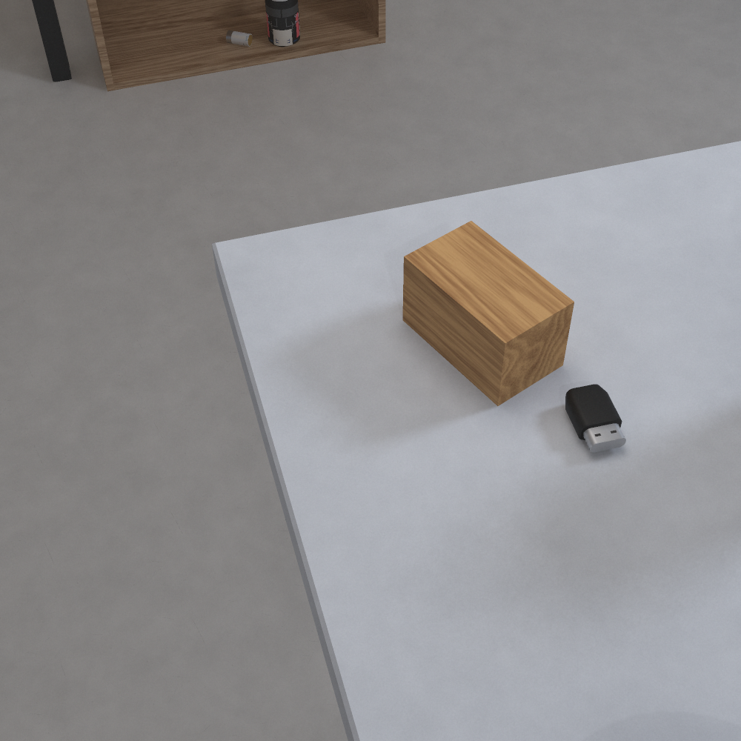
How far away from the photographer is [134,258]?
1.938m

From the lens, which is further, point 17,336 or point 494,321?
point 17,336

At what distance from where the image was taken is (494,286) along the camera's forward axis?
1.776ft

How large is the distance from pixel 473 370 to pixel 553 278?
3.60 inches

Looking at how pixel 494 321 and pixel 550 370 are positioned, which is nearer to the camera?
pixel 494 321

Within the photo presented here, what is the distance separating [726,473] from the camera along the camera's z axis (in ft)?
1.710

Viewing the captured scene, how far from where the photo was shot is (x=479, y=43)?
238.4cm

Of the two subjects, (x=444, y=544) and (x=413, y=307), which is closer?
(x=444, y=544)

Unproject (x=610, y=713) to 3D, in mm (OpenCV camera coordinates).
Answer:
(96, 137, 443)

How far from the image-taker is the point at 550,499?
0.512m

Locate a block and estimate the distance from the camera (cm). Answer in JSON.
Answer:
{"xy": [486, 311], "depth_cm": 53.0}

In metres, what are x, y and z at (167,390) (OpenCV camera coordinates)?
(-0.318, 0.031, 1.735)

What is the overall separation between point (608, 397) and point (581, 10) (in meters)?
2.126

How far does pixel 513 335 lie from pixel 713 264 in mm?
163

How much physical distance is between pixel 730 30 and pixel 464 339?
6.989 feet

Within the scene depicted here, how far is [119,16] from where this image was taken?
7.729ft

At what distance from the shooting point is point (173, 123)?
2202mm

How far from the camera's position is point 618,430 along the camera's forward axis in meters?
0.527
